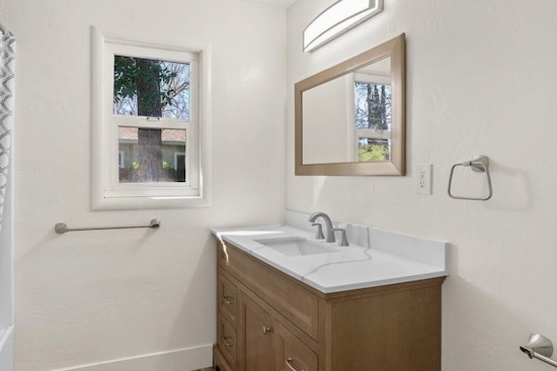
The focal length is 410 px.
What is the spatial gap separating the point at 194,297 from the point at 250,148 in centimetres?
98

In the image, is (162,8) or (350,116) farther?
(162,8)

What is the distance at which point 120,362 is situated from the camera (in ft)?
7.44

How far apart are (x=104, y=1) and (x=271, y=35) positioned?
99 centimetres

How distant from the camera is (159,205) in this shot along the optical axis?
234 centimetres

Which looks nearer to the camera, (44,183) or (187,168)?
(44,183)

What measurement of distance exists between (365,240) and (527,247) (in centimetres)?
75

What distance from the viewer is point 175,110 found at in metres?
2.46

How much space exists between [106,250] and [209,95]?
1070 millimetres

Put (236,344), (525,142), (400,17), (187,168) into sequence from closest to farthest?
(525,142) → (400,17) → (236,344) → (187,168)

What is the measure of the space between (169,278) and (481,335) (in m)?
1.68

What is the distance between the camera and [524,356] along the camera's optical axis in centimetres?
121

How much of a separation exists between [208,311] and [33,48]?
1.74 meters

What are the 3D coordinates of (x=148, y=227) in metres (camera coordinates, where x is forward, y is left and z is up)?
(2.33, 0.75, -0.25)

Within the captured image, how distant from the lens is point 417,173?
1.59m

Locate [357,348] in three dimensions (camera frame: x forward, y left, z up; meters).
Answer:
(1.30, -0.26, -0.53)

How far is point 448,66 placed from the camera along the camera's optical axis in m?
1.47

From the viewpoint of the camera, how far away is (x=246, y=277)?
1.95 meters

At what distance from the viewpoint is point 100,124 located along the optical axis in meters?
2.21

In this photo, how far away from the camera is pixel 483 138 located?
4.37 ft

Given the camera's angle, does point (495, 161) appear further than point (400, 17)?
No

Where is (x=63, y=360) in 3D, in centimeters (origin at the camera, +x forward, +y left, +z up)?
(217, 116, -95)

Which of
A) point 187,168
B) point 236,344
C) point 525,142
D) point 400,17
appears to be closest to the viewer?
point 525,142
